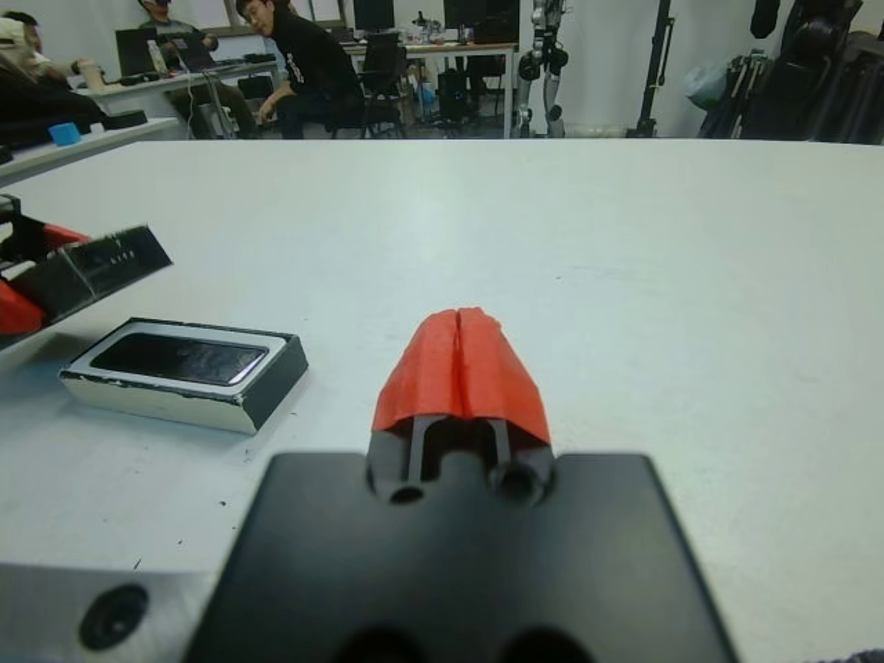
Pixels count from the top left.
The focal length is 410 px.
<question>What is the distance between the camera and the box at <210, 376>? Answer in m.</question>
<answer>about 0.182 meters</answer>
